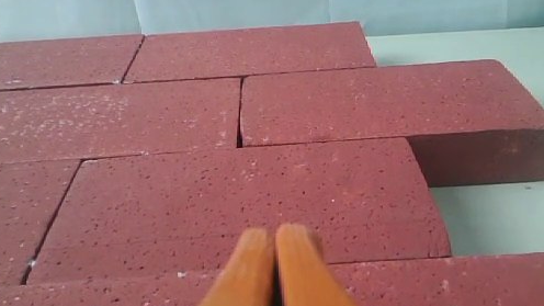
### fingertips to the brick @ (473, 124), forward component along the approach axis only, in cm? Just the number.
27

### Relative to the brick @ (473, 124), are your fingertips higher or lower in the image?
Lower

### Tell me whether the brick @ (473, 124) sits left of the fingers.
Nope

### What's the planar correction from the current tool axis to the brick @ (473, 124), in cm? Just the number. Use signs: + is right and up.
[15, -7]

